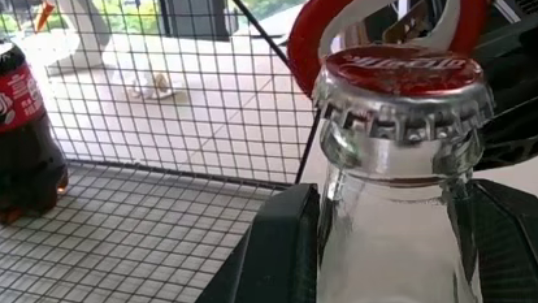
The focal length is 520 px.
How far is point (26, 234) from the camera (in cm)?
32.9
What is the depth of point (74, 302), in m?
0.276
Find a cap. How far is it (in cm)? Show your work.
Pixel: (404, 94)
Edges: (313, 94), (489, 94)
Apparent span = 489 - 313 = 176 px
True span: about 3.1 cm
Distance = focal length * true span / apparent span = 520 * 3.1 / 176 = 9.2 cm
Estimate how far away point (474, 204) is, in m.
0.096
